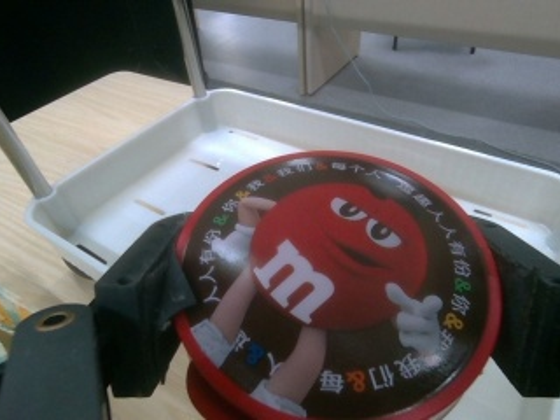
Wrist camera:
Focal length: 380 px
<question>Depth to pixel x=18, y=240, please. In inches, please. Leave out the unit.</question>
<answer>13.6</answer>
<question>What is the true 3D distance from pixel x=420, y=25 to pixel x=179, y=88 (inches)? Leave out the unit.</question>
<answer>52.0</answer>
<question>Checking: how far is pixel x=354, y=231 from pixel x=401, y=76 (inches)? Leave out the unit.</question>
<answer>85.3</answer>
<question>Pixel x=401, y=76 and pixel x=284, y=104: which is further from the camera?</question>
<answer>pixel x=401, y=76</answer>
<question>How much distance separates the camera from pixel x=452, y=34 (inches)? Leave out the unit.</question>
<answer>58.4</answer>
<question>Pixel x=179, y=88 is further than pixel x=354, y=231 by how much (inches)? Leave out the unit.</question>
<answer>18.5</answer>
